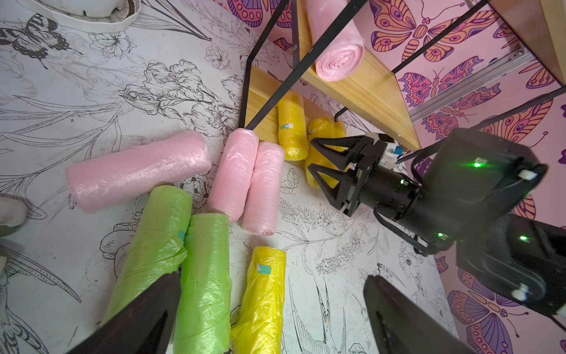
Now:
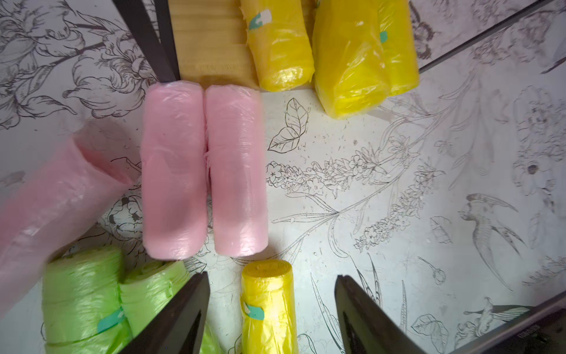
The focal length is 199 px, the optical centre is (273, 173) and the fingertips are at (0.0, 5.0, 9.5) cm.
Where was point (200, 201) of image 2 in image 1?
[245, 192]
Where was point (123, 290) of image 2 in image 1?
[194, 218]
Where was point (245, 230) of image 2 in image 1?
[268, 216]
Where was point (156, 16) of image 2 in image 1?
[240, 105]
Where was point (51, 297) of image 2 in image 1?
[159, 200]
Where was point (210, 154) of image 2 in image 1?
[256, 170]
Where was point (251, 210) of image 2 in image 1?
[272, 207]
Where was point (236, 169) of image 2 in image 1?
[269, 182]
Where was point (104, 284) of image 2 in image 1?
[185, 210]
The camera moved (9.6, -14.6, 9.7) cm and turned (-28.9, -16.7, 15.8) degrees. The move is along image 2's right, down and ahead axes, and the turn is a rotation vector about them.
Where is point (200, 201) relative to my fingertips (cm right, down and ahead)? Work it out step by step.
Same point in image 1: (245, 192)
Lens distortion: small
With the camera's turn undone = (245, 192) rotated by (28.9, 16.7, -15.8) degrees = (296, 86)
Disparity in y = 86 - 201 = -115 px
Pixels from centre = 86 - 173 = -87 px
Depth = (focal length * move down - pixels from centre * move ahead) / disparity = (199 * (-14.6) - (-87) * 9.7) / (-115) = (-2905.4 - (-843.9)) / (-115) = -2061.5 / (-115) = 17.9 cm
Right of the camera = (x - centre x) * depth / focal length = (200 - 273) * 17.9 / 199 = -6.6 cm
Down from the camera = (y - centre y) * depth / focal length = (201 - 173) * 17.9 / 199 = 2.5 cm
Offset = (right, down, depth) - fingertips = (-6.6, 2.5, 17.9) - (0.0, 5.0, 9.5) = (-6.6, -2.5, 8.4) cm
Between the fingers? no
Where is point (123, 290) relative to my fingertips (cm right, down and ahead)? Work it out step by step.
Same point in image 1: (194, 218)
Lens distortion: small
With the camera's turn undone = (194, 218) rotated by (28.9, 16.7, -15.8) degrees = (257, 127)
Disparity in y = 127 - 290 = -163 px
Pixels from centre = 127 - 173 = -46 px
Depth = (focal length * move down - pixels from centre * move ahead) / disparity = (199 * (-14.6) - (-46) * 9.7) / (-163) = (-2905.4 - (-446.2)) / (-163) = -2459.2 / (-163) = 15.1 cm
Right of the camera ≈ -11.5 cm
Down from the camera ≈ 8.3 cm
Offset = (right, down, depth) - fingertips = (-11.5, 8.3, 15.1) - (0.0, 5.0, 9.5) = (-11.5, 3.3, 5.6) cm
Between the fingers? no
